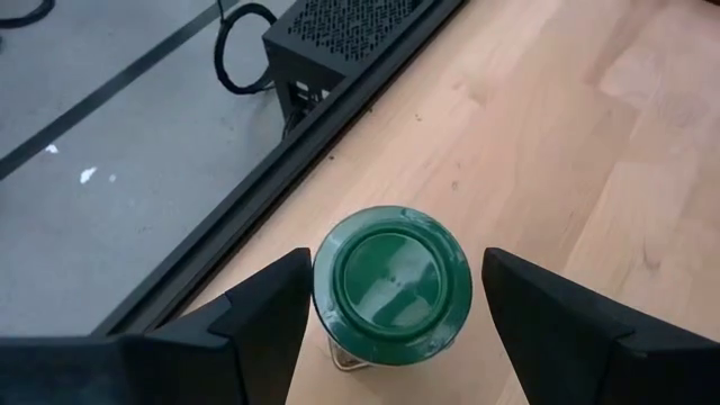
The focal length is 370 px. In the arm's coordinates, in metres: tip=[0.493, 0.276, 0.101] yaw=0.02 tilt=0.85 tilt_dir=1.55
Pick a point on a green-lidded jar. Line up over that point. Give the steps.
Green-lidded jar: pixel (389, 280)
Going straight down, the gripper lands at: (396, 269)
Error right in the picture ≈ -0.003 m
Error up in the picture ≈ -0.007 m
Picture right, in the arm's axes = (cos(yaw), sin(yaw)) = (cos(0.02), sin(0.02)) = (1.000, 0.020)
Picture up, in the arm's axes = (-sin(yaw), cos(yaw)) = (-0.020, 1.000)
Move = error right × picture right + error up × picture up = -0.003 × (1.000, 0.020) + (-0.007) × (-0.020, 1.000) = (-0.003, -0.007) m
Target = tip + move = (0.493, 0.276) + (-0.003, -0.007) = (0.490, 0.269) m
Length of the move = √((-0.003)² + (-0.007)²) = 0.008 m
Lined up before moving (within 0.02 m)? 0.008 < 0.02, so yes
